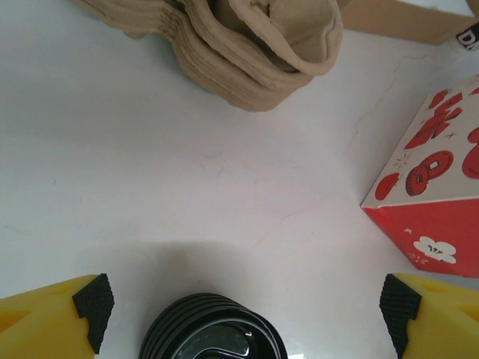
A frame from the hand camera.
To drag the cardboard napkin box near 423,198 toward the centre of the photo, which way should it be pulled, left or right?
Left
Which half of the frame is the worse place to drop a tool that must not touch the part of the cardboard napkin box near 423,198, right or left?
Right
